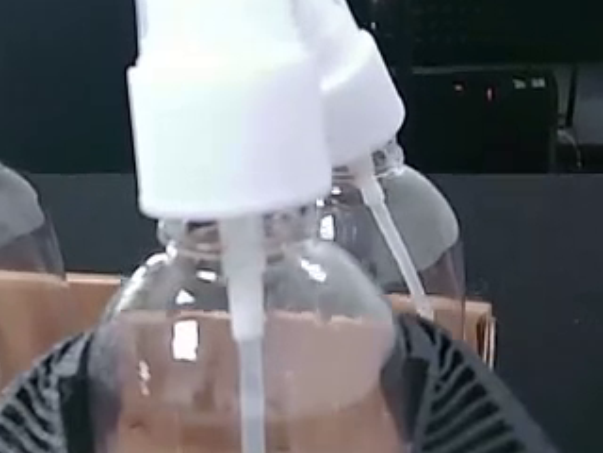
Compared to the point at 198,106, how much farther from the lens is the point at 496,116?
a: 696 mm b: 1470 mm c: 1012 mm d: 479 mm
b
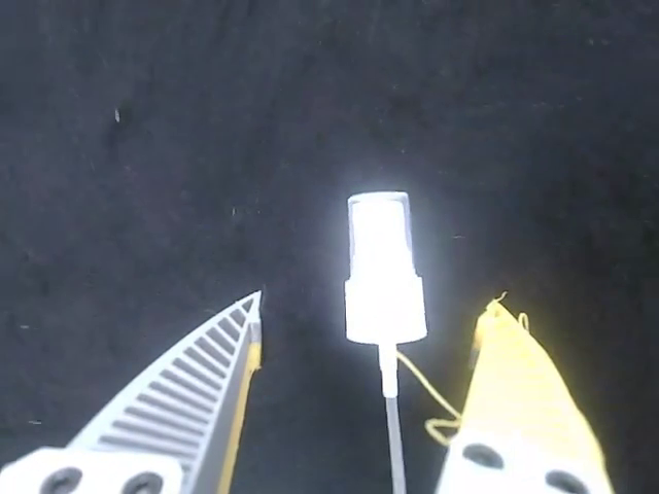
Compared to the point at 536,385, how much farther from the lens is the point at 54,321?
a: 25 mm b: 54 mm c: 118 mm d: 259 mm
b
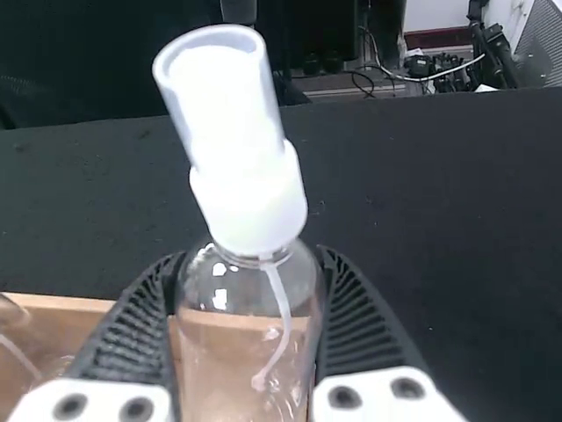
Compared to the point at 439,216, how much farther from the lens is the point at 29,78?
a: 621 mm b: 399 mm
b
